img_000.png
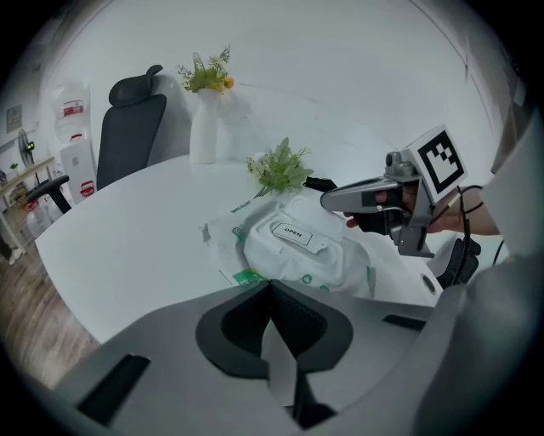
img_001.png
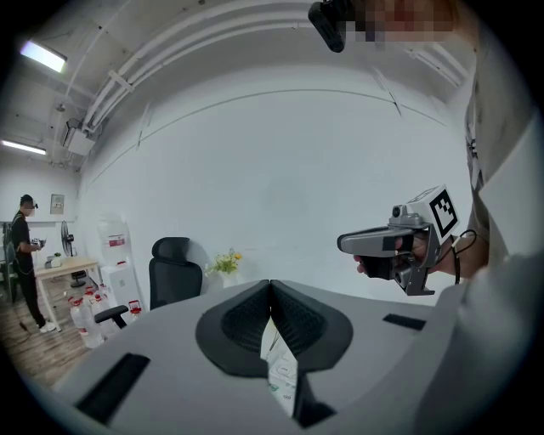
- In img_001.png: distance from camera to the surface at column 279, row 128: 70 centimeters
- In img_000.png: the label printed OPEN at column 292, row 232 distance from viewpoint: 15 centimeters
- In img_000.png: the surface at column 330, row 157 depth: 49 centimeters
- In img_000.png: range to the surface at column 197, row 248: 14 centimeters
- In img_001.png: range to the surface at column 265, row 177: 71 centimeters
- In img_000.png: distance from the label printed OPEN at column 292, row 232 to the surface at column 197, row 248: 12 centimeters
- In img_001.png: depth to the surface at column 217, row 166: 75 centimeters
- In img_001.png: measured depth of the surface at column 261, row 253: 72 centimeters
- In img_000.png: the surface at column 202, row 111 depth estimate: 30 centimeters
